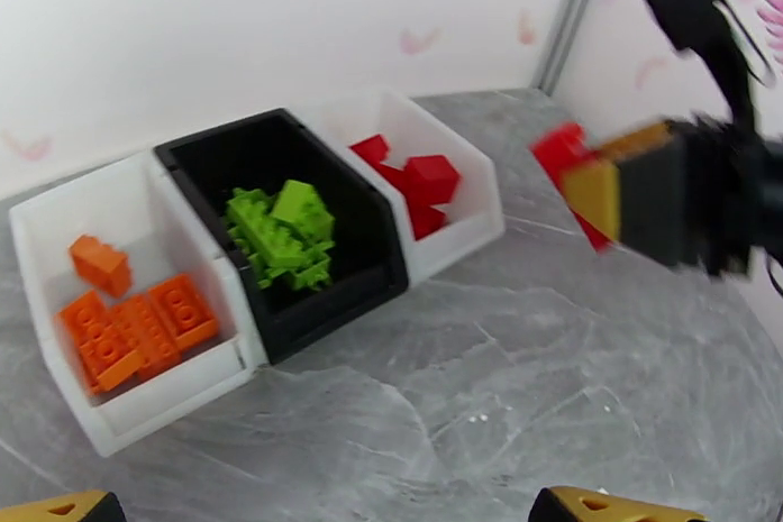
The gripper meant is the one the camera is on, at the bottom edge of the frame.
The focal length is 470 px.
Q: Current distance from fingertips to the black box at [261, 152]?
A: 341 mm
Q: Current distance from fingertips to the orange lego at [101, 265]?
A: 286 mm
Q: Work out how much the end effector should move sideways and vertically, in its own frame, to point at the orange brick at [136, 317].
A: 139 mm to the left and 75 mm down
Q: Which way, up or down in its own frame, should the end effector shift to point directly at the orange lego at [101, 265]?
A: down
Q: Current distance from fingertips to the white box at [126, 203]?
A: 317 mm
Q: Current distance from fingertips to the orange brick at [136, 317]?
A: 264 mm
